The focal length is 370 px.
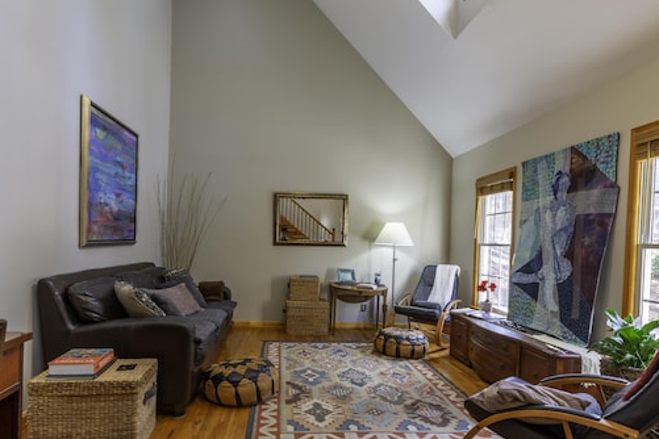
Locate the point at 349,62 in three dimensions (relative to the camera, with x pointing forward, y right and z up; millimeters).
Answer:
(5121, 249, 2147)

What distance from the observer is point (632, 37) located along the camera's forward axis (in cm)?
250

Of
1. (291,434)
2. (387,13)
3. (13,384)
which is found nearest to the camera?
(13,384)

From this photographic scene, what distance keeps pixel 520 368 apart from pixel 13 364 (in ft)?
10.3

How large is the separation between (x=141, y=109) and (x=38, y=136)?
1.72 m

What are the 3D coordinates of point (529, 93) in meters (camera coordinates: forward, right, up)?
(3.46, 1.77, 1.12)

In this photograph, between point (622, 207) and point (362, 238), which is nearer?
point (622, 207)

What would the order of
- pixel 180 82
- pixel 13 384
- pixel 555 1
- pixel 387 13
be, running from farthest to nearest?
pixel 180 82 → pixel 387 13 → pixel 555 1 → pixel 13 384

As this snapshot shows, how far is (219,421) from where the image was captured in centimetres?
227

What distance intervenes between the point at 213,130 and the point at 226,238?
145 centimetres

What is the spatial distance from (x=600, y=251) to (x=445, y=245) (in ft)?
8.30

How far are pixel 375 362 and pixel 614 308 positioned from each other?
1.91 metres

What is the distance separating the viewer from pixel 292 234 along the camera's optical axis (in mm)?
4920

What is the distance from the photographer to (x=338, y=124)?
16.7 feet

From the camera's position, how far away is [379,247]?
202 inches

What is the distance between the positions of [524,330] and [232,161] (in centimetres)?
382

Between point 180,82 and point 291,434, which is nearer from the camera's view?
point 291,434

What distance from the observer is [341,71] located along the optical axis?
5109mm

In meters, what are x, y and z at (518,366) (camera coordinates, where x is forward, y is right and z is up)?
(2.88, 1.44, -1.13)

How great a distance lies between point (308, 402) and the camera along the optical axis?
2.58m

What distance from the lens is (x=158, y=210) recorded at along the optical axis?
437 cm

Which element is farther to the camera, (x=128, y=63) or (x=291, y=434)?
(x=128, y=63)

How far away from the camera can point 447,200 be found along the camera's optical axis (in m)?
5.33
